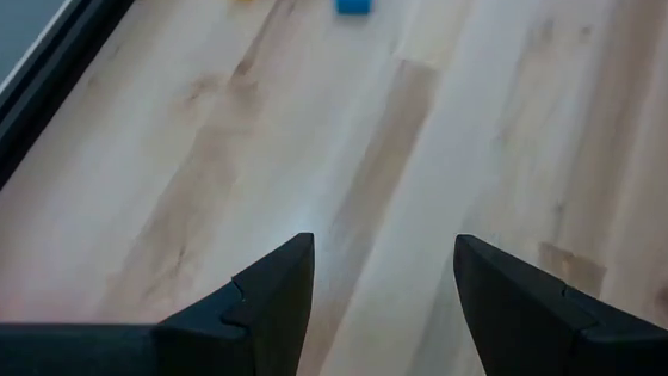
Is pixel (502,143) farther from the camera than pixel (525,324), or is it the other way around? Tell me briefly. Pixel (502,143), it's more distant.
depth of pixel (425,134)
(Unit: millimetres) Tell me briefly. 244 mm, roughly.
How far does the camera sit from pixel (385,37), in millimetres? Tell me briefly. Maybe 264 mm.
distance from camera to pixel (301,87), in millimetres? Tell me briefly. It's roughly 257 mm from the lens.
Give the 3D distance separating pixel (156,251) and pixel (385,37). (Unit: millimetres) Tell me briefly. Around 202 mm.
